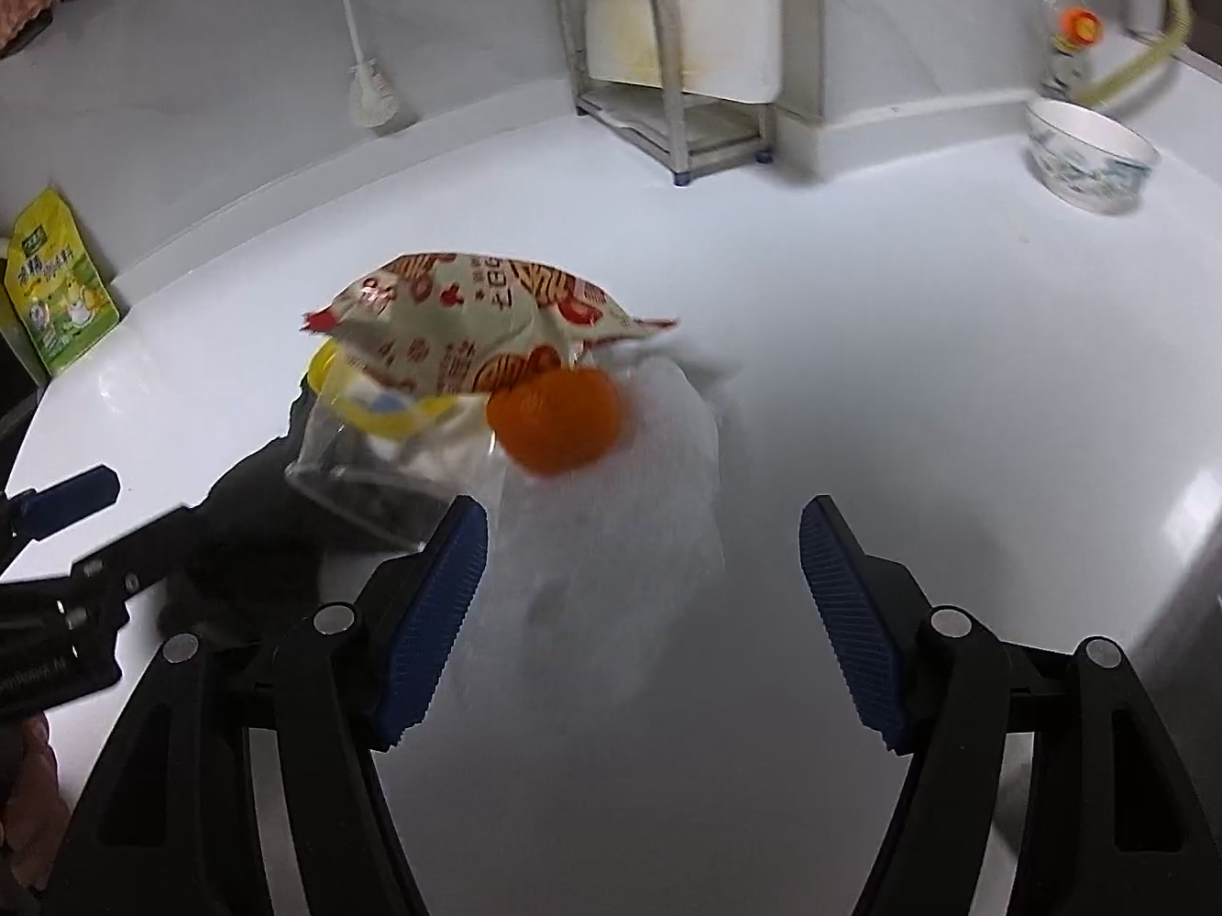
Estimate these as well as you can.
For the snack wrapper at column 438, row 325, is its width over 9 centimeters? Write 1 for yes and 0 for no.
0

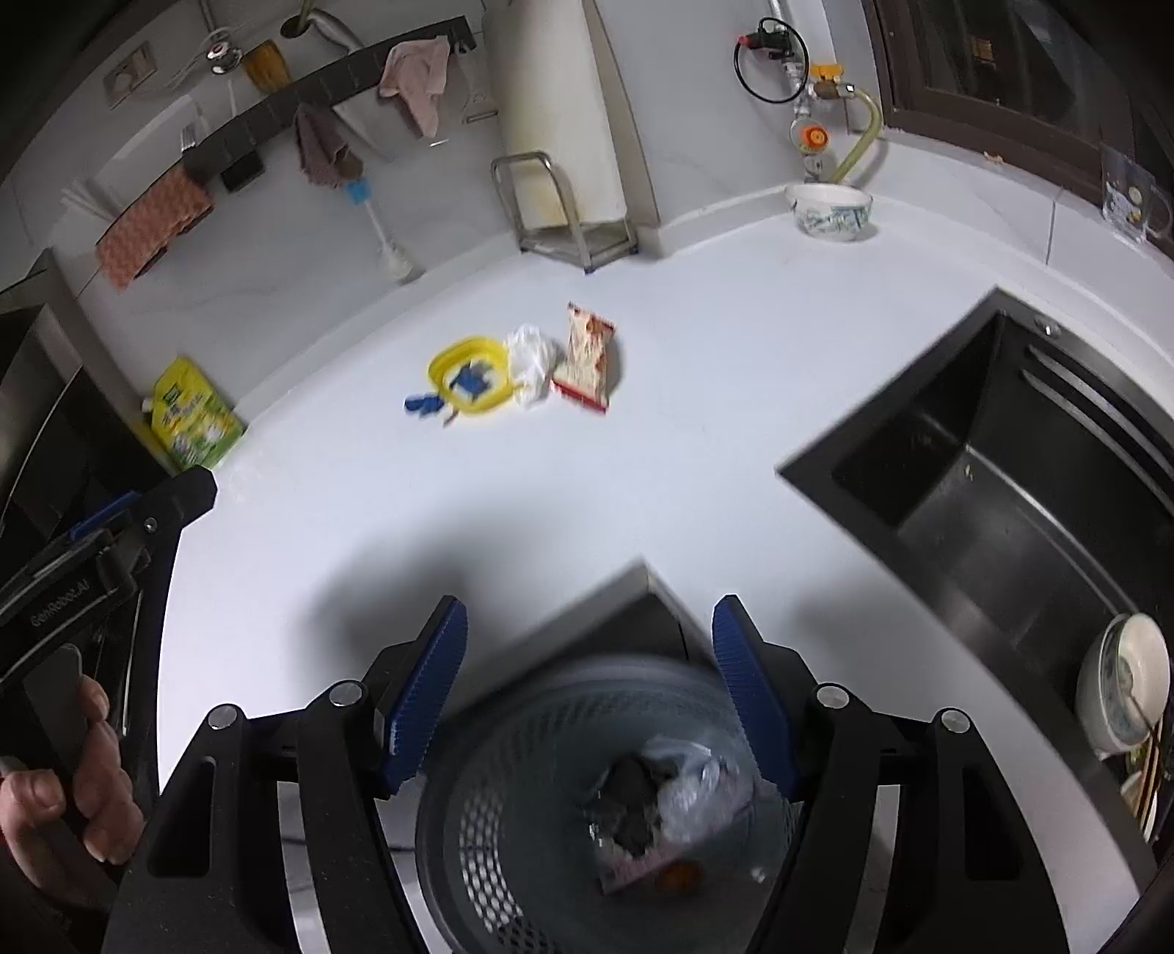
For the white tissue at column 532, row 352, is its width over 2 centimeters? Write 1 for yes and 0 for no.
1

